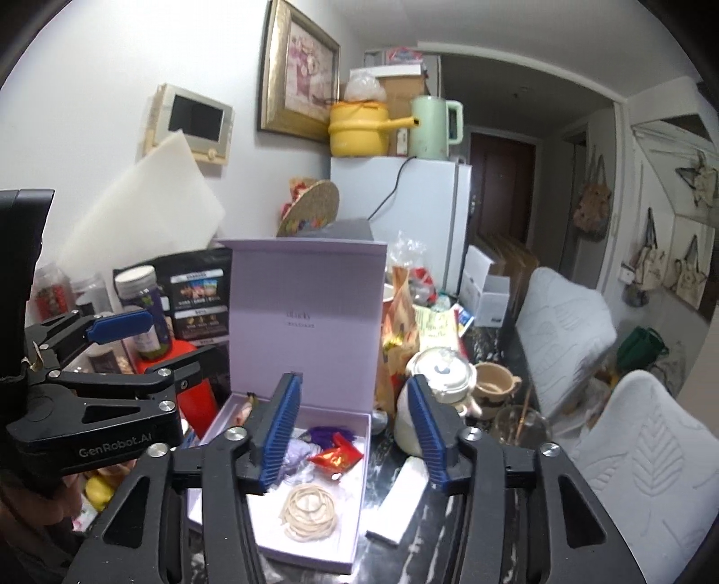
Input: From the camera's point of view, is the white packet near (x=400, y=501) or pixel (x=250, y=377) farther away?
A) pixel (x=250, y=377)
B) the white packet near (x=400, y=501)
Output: A) pixel (x=250, y=377)
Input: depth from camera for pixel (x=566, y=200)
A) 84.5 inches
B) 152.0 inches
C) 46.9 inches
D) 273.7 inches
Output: A) 84.5 inches
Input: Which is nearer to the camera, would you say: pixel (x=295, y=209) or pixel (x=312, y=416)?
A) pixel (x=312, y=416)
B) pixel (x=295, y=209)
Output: A) pixel (x=312, y=416)
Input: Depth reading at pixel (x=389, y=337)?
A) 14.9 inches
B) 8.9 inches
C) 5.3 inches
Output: A) 14.9 inches
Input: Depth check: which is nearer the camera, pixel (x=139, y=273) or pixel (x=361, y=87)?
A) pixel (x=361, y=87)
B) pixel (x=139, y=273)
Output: B) pixel (x=139, y=273)
